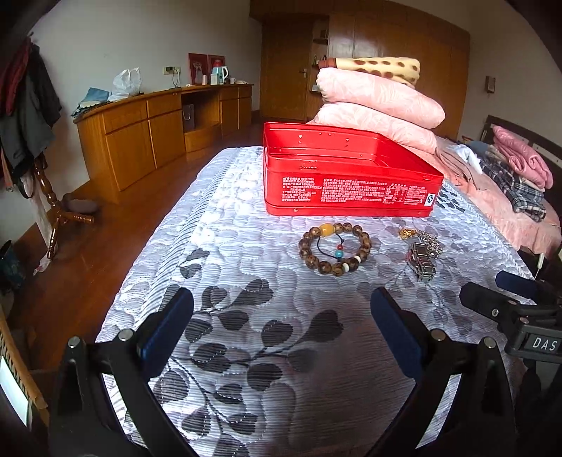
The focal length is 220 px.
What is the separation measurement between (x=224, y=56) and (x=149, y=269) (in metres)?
3.318

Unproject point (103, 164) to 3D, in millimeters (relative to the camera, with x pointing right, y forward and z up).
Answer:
(-1194, 1017, 444)

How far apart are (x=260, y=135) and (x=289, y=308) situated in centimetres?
261.5

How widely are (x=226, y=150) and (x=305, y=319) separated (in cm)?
40.3

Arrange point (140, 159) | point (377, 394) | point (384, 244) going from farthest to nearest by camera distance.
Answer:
point (140, 159), point (384, 244), point (377, 394)

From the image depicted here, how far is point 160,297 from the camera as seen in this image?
0.147 meters

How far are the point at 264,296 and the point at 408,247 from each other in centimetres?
17.0

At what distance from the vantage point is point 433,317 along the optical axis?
143 millimetres

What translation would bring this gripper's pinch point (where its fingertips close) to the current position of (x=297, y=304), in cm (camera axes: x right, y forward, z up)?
(1.2, 2.6, -2.1)

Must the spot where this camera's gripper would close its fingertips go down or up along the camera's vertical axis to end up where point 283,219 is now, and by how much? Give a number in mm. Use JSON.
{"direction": "up", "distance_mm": 47}

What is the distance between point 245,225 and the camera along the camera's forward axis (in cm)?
22.8

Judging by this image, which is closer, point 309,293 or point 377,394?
point 377,394

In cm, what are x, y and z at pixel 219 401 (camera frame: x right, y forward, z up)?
(-3.7, 9.3, -9.9)

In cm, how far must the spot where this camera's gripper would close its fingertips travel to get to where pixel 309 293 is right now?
4.4

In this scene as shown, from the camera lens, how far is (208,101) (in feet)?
6.291

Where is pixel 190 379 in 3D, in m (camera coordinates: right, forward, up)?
(-0.057, 0.101, -0.092)

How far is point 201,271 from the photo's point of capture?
0.176 m

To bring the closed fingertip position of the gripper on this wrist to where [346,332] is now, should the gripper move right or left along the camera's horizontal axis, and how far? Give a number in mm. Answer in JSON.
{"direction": "right", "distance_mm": 46}

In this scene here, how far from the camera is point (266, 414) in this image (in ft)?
0.295

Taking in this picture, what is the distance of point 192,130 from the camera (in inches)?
66.52

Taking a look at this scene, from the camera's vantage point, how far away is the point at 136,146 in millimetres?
1158

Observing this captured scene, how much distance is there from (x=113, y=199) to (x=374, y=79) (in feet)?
5.717

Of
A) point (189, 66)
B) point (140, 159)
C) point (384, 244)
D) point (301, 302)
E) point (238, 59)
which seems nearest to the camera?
point (301, 302)

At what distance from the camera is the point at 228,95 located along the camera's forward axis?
6.655 ft

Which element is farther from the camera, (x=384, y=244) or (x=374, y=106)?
(x=374, y=106)

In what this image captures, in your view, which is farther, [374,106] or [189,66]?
[189,66]

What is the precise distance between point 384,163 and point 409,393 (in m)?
0.411
